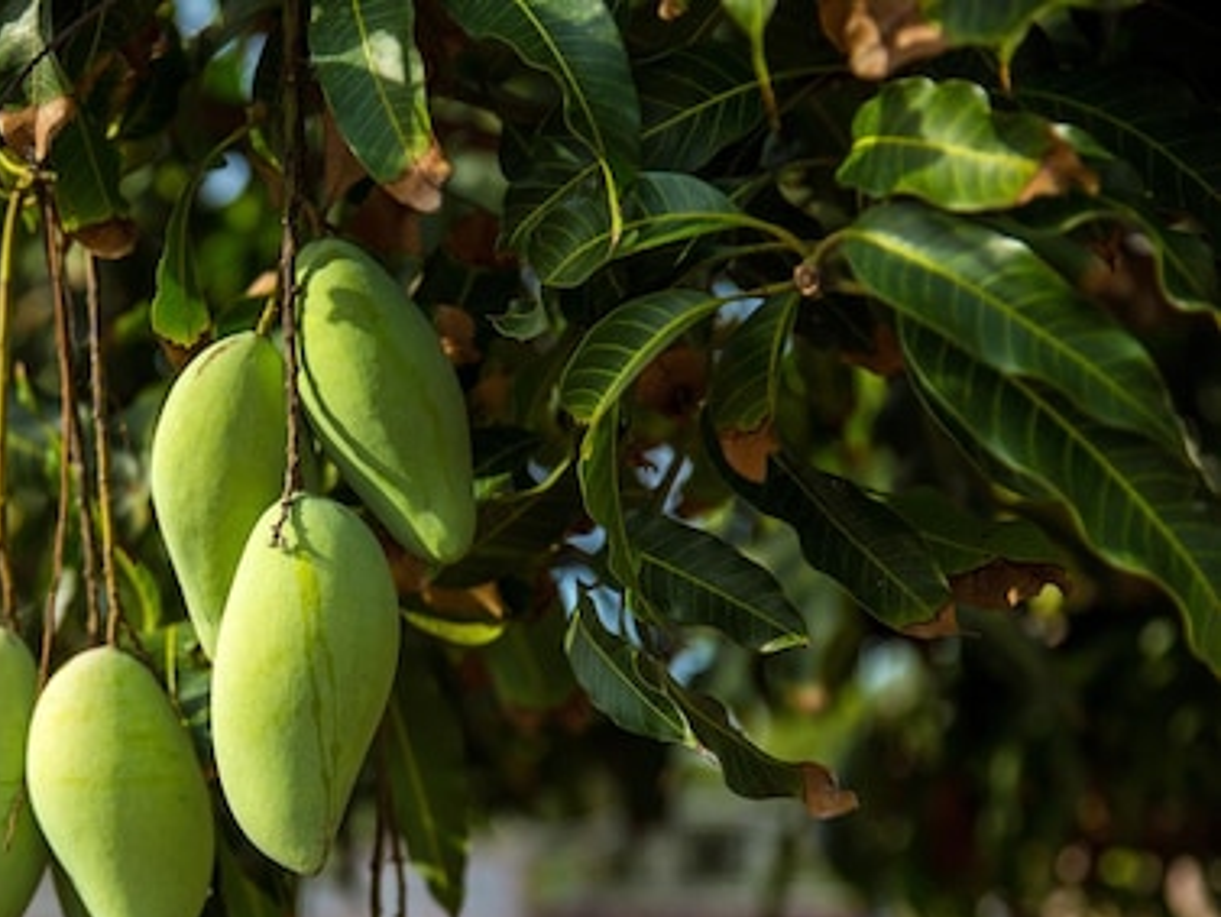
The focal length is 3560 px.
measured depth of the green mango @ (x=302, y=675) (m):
1.21
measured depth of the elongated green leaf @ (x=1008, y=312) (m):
1.17
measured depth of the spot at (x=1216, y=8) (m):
1.51
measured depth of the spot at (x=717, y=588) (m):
1.35
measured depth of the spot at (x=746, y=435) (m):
1.37
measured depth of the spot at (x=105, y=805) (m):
1.26
